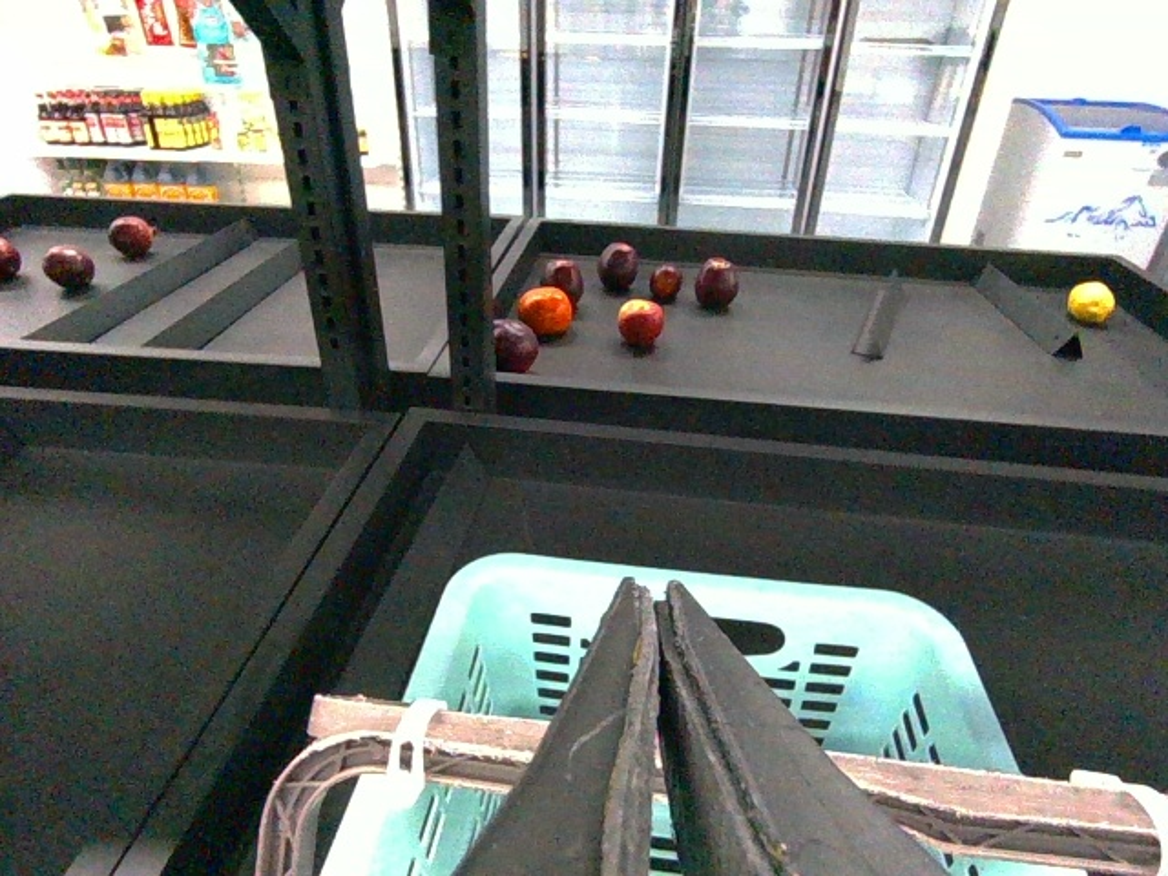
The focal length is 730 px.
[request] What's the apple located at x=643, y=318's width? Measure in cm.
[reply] 7.7 cm
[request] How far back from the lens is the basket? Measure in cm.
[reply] 43.1 cm
